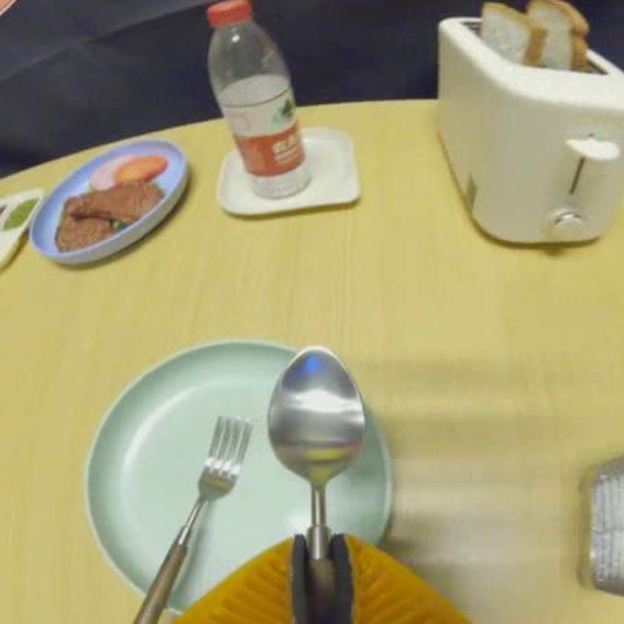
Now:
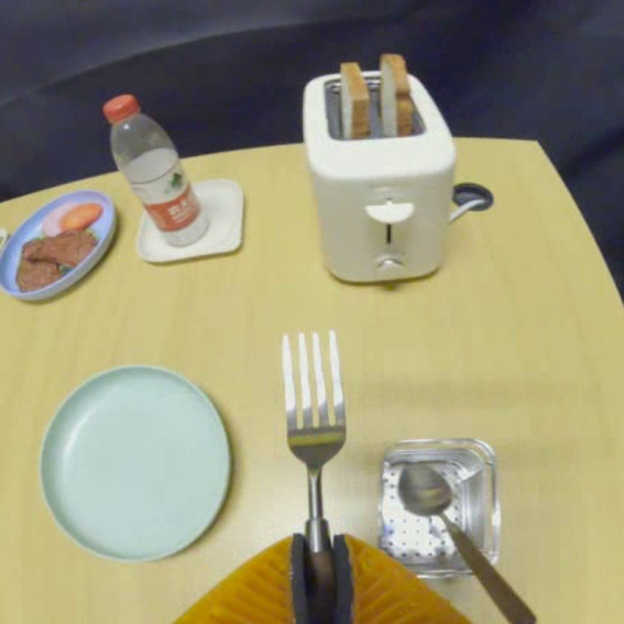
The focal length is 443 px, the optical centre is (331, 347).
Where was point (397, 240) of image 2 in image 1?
[580, 191]
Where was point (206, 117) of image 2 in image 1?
hidden
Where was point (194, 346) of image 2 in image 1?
[312, 317]
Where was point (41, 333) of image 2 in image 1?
[89, 303]
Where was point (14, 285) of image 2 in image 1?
[52, 247]
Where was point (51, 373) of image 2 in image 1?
[101, 355]
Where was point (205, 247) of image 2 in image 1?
[312, 197]
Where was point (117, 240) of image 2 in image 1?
[189, 194]
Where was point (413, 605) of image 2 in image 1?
on the gripper
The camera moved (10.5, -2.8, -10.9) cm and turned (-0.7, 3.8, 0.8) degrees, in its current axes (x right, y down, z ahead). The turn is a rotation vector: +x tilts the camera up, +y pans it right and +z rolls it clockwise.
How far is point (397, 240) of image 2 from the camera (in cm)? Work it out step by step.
In image 1: (580, 191)
Lens distortion: too large to triangulate
Depth by eye ~ 38.7 cm
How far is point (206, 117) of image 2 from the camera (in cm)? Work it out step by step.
In image 1: hidden, so can't triangulate
Depth by eye ~ 63.0 cm
